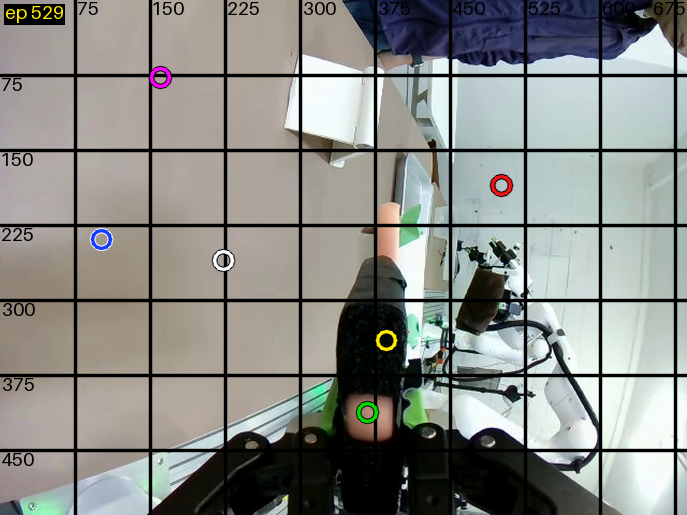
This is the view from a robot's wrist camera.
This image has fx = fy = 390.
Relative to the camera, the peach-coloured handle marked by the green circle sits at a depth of 10.0 cm.
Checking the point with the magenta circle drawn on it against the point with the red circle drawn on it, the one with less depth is the point with the magenta circle drawn on it.
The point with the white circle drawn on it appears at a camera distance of 36.8 cm.
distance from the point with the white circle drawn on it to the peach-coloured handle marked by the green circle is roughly 29.6 cm
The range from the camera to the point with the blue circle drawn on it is 24.1 cm.
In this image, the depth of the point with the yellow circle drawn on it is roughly 9.8 cm.
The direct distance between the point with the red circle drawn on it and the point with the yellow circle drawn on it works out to 290.3 cm.
